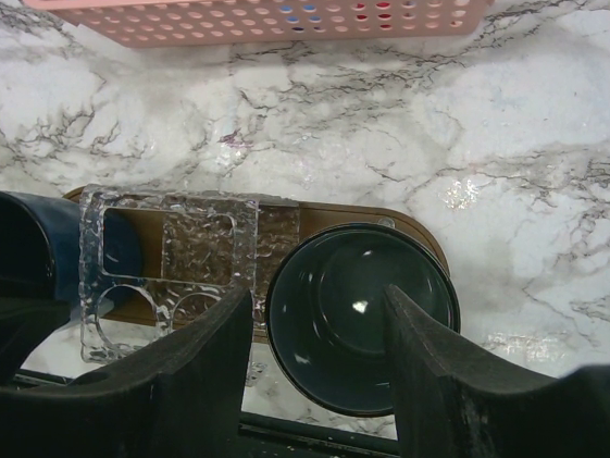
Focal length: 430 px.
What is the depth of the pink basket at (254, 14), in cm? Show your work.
Real span ~ 26.4 cm
Edge pixels: (51, 12), (484, 12)
Span in pixels = 484 - 51 = 433 px
Depth = focal length * real span / span in pixels = 430 * 26.4 / 433 = 26.2 cm
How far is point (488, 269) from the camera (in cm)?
29.4
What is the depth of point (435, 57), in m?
0.29
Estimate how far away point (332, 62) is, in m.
0.31
